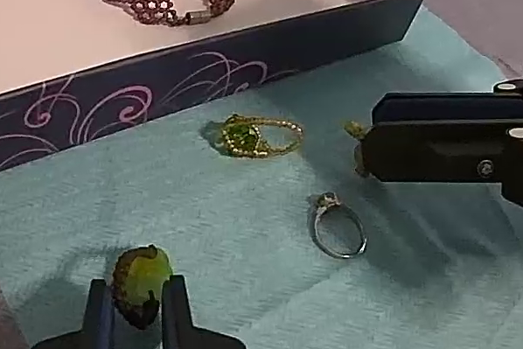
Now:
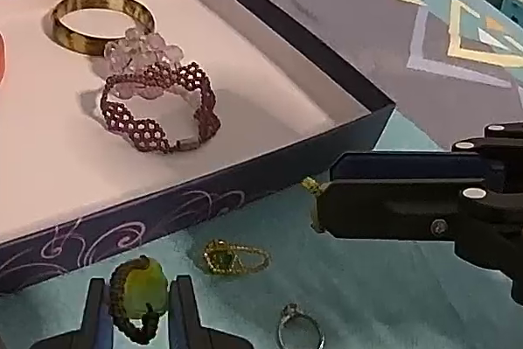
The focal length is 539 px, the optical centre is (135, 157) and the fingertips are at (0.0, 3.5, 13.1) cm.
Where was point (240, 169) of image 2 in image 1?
[261, 32]
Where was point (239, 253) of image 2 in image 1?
[265, 130]
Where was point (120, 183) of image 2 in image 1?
[120, 50]
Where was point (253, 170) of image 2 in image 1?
[275, 38]
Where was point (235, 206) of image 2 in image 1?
[256, 83]
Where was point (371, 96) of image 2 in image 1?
out of view
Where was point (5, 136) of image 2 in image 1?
out of view
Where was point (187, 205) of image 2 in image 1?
[201, 73]
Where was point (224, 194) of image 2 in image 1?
[243, 64]
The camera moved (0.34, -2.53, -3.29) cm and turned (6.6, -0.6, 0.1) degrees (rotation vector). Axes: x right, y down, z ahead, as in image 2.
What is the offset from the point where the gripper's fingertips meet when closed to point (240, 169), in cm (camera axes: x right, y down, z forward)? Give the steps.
In image 1: (261, 32)
Lens distortion: small
Corrected for the turn = (261, 32) rotated by (-6.6, 0.6, -0.1) degrees = (264, 96)
Shift in y = 96 − 169 = -73 px
Pixels from centre = 96 − 157 = -61 px
Depth = (focal length × move down − pixels from centre × move ahead) ÷ shift = (539 × (-2.53) − (-61) × (-3.29)) ÷ (-73) = (-1363.67 − 200.69) ÷ (-73) = -1564.36 ÷ (-73) = 21.4 cm
Right of the camera = (x − centre x) × depth ÷ focal length = (240 − 135) × 21.4 ÷ 539 = 4.2 cm
Down from the camera = (y − centre y) × depth ÷ focal length = (169 − 157) × 21.4 ÷ 539 = 0.5 cm
Offset = (right, down, depth) − fingertips = (4.2, 0.5, 21.4) − (0.0, 3.5, 13.1) = (4.2, -3.0, 8.3) cm
If I closed now, would that point be between the fingertips? no
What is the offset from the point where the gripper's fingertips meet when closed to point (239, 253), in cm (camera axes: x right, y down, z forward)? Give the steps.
In image 1: (265, 130)
Lens distortion: small
Corrected for the turn = (265, 130) rotated by (-6.6, 0.6, -0.1) degrees = (271, 192)
Shift in y = 192 − 253 = -61 px
Pixels from centre = 192 − 157 = 35 px
Depth = (focal length × move down − pixels from centre × move ahead) ÷ shift = (539 × (-2.53) − 35 × (-3.29)) ÷ (-61) = (-1363.67 − (-115.15)) ÷ (-61) = -1248.52 ÷ (-61) = 20.5 cm
Right of the camera = (x − centre x) × depth ÷ focal length = (239 − 135) × 20.5 ÷ 539 = 4.0 cm
Down from the camera = (y − centre y) × depth ÷ focal length = (253 − 157) × 20.5 ÷ 539 = 3.7 cm
Offset = (right, down, depth) − fingertips = (4.0, 3.7, 20.5) − (0.0, 3.5, 13.1) = (4.0, 0.2, 7.4) cm
If I closed now, would that point be between the fingertips? no
